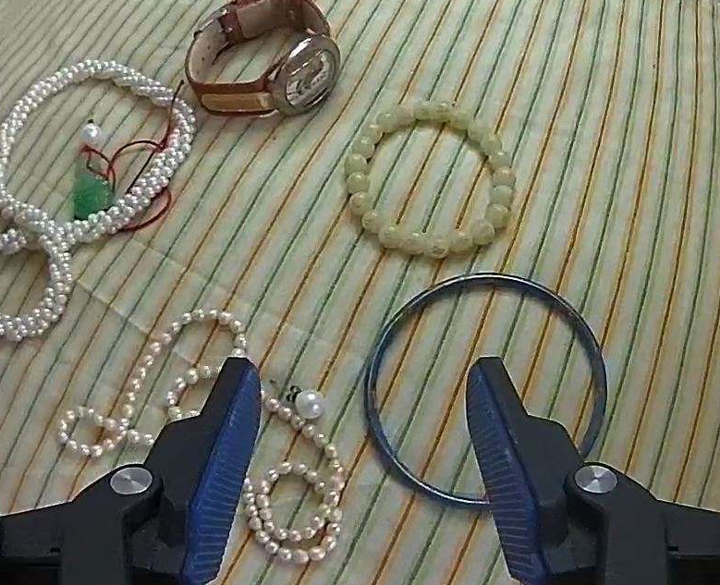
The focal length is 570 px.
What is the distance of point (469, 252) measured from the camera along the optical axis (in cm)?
17.6

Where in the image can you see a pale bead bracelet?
(431, 188)

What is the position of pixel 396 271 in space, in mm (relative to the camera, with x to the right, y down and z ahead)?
(11, -7, 176)

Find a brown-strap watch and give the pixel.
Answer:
[263,64]

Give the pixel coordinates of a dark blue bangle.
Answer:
[370, 394]

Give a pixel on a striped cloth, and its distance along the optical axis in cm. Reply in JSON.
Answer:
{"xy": [561, 55], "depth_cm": 20.3}

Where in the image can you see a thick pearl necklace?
(25,127)

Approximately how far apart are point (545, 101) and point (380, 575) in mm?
170

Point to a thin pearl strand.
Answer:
(200, 397)

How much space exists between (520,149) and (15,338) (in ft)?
0.63

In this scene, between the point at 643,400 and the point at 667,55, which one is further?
the point at 667,55

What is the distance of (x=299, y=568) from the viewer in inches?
5.72

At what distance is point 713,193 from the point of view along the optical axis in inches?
6.90

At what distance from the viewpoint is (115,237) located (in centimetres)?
18.8

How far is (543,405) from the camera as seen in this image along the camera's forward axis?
0.512ft

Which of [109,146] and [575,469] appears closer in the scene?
[575,469]

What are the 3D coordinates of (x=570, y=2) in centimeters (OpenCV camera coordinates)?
(9.3, -12.5, 21.4)

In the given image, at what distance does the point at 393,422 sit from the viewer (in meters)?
0.16

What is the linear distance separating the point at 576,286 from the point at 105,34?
23.0 cm

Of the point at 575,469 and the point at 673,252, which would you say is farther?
the point at 673,252

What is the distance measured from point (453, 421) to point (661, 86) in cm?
15.6

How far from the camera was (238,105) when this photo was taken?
7.72 inches

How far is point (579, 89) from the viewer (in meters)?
0.20
